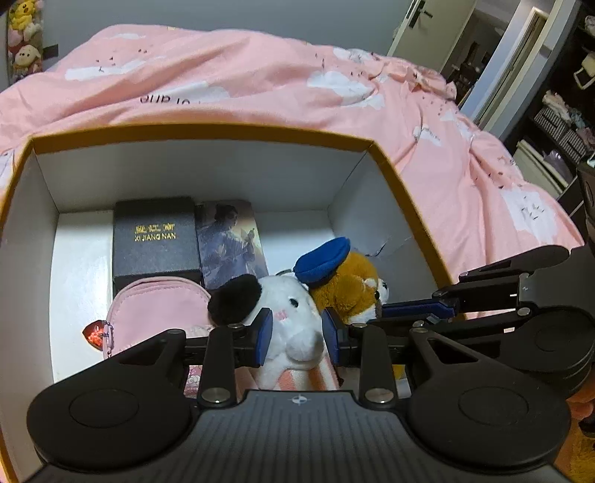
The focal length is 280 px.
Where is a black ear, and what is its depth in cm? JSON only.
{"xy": [232, 302], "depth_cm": 16.1}
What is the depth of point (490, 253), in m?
0.260
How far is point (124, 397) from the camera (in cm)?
5.1
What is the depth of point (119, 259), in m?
0.182
